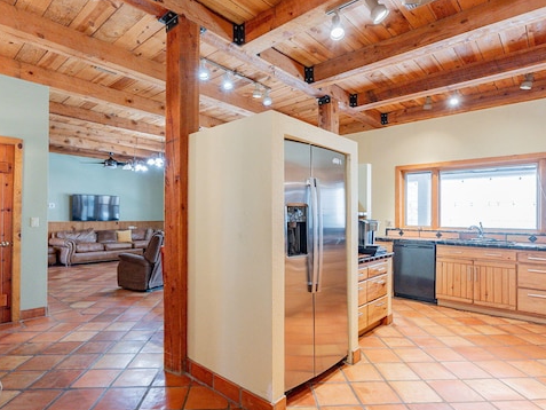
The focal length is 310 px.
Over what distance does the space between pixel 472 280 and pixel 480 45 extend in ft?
8.75

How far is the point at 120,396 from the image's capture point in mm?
2054

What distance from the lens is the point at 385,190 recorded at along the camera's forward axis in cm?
542

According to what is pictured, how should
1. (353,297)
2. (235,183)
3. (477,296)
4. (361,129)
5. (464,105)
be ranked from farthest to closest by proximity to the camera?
(361,129)
(464,105)
(477,296)
(353,297)
(235,183)

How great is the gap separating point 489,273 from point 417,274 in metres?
0.87

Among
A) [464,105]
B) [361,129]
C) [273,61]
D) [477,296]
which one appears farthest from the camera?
[361,129]

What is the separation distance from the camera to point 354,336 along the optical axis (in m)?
2.59

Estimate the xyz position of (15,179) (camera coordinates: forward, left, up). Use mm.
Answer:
(3483, 2864, 282)

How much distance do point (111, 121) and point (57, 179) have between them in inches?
162

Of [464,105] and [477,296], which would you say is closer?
[477,296]

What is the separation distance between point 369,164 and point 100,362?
14.5 feet

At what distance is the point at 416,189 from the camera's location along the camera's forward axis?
17.2ft

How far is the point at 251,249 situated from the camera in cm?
197

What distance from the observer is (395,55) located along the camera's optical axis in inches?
116

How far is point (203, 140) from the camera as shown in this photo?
7.68 ft

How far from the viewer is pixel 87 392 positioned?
210 centimetres

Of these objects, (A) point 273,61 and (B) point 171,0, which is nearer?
(B) point 171,0

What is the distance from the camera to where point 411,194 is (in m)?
5.29

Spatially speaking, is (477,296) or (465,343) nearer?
(465,343)

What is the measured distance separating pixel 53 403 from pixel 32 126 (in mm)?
3038

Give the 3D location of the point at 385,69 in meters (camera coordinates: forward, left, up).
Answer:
(3.70, -1.30, 1.57)

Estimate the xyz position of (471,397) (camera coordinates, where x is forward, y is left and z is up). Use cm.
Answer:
(208, -133, -130)

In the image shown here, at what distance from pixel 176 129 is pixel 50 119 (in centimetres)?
426
